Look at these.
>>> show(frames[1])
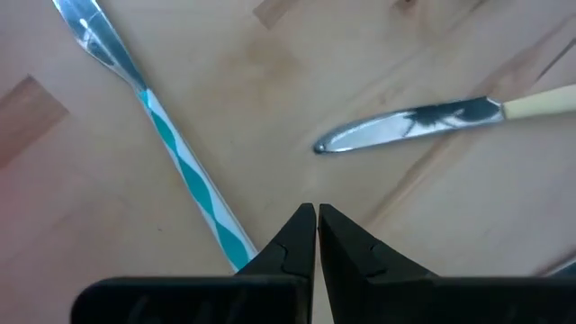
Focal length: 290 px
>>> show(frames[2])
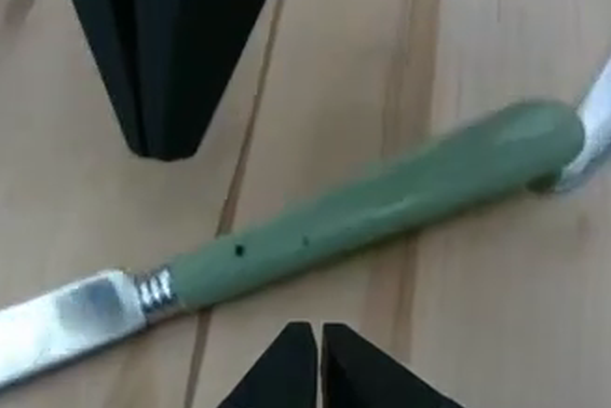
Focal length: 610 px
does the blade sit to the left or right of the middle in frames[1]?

right

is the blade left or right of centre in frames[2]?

left

